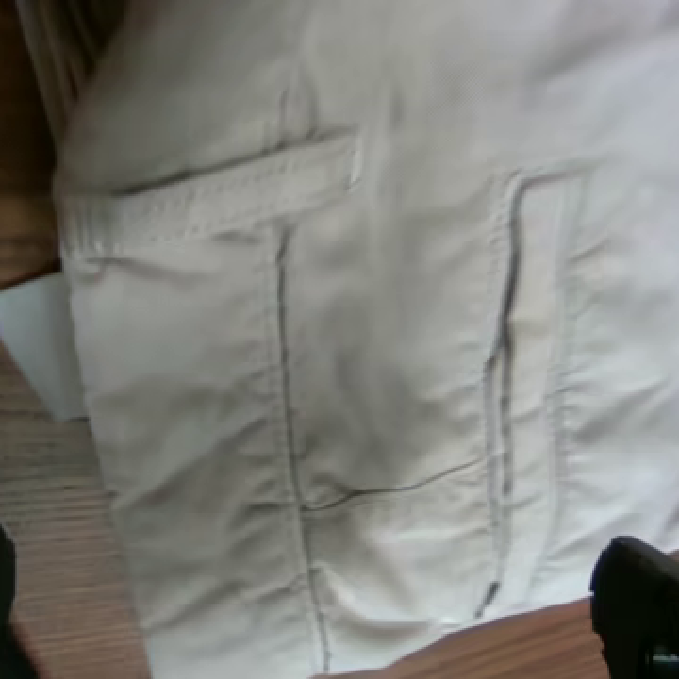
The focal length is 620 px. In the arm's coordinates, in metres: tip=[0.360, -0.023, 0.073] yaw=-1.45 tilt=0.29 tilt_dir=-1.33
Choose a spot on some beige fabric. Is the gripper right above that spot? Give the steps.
Beige fabric: at (487, 242)
Going straight down, the gripper lands at: (226, 364)
Offset right in the image ≈ 0.076 m
Offset up in the image ≈ 0.025 m
Image right, in the arm's axes = (cos(yaw), sin(yaw)) = (cos(-1.45), sin(-1.45)) = (0.121, -0.993)
Image up, in the arm's axes = (-sin(yaw), cos(yaw)) = (0.993, 0.121)
Move = offset right × image right + offset up × image up = 0.076 × (0.121, -0.993) + 0.025 × (0.993, 0.121) = (0.034, -0.072) m
New position = tip + move = (0.360, -0.023) + (0.034, -0.072) = (0.394, -0.095) m
Distance to move = √(0.034² + (-0.072)²) = 0.080 m
Lined up (within 0.02 m)? 0.080 ≥ 0.02, so no
